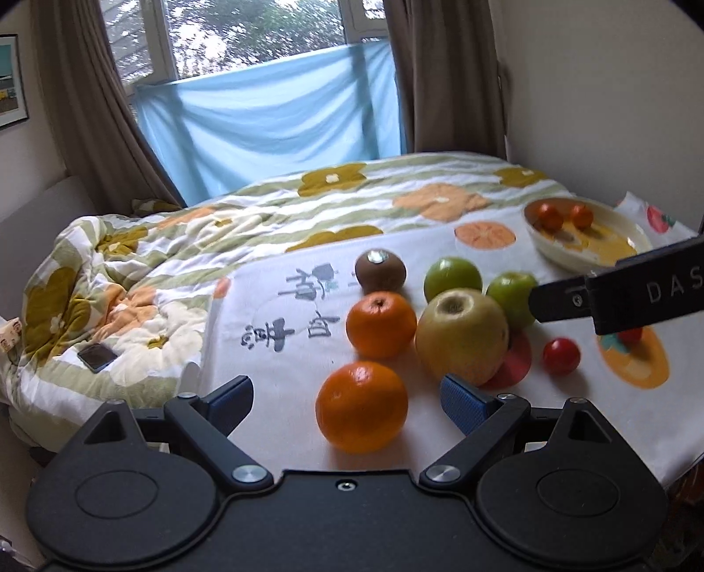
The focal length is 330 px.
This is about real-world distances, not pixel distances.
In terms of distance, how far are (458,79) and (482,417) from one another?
5.384 ft

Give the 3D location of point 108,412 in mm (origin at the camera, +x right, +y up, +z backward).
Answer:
(-72, -32, -77)

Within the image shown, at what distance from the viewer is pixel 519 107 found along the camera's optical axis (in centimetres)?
114.2

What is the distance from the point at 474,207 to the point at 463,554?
0.958m

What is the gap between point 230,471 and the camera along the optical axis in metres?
0.062

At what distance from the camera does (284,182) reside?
1233 millimetres

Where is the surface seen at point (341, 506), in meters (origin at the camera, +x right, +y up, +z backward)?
(-0.001, -0.038, -0.054)

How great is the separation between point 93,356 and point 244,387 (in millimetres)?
752

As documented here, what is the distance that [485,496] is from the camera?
52mm

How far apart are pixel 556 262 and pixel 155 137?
175.0 cm

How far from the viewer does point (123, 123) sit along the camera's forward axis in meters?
1.104

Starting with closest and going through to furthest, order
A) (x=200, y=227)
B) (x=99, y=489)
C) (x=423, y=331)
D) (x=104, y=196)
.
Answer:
(x=99, y=489) < (x=423, y=331) < (x=200, y=227) < (x=104, y=196)

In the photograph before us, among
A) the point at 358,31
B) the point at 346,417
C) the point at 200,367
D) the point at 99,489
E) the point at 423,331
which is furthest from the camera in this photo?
the point at 358,31

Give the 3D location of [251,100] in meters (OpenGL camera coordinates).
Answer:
(-0.457, 0.984, -1.306)

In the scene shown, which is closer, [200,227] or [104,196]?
[200,227]

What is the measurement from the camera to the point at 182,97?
3.984ft

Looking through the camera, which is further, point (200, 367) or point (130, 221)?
point (130, 221)

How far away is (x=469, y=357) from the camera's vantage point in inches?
8.06

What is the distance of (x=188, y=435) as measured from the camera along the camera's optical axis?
7.5 cm

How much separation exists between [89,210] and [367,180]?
1.337 metres

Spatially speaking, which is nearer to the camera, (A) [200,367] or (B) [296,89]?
(A) [200,367]

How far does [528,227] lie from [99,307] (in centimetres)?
97.8

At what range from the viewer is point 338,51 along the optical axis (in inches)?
48.18
